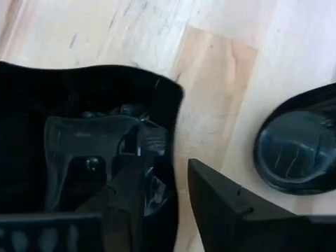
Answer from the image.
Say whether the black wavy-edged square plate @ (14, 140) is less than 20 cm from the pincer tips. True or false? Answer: true
